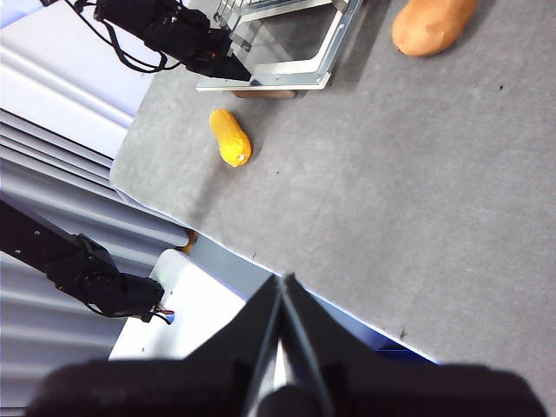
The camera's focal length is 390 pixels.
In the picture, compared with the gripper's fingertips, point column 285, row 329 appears lower.
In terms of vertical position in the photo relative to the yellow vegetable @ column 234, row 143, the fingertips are further down.
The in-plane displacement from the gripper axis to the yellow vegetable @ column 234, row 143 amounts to 7.0 centimetres left and 4.5 centimetres down.
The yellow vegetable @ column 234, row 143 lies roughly 44.6 centimetres from the fingertips.
